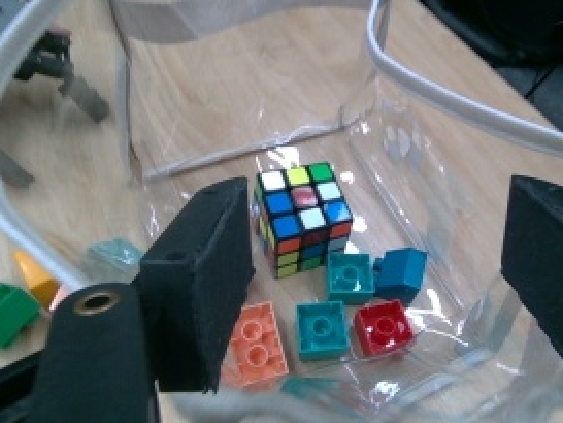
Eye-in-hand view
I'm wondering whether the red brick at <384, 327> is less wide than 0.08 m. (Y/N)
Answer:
Y.
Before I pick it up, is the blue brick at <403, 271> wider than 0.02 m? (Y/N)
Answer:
Y.
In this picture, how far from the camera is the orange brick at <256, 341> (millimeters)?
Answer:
279 mm.
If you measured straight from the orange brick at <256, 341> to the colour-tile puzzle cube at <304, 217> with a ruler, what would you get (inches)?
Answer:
3.3 in.
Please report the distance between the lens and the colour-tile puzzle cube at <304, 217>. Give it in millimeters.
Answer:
299 mm.
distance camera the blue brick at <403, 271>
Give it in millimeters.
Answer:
318 mm.
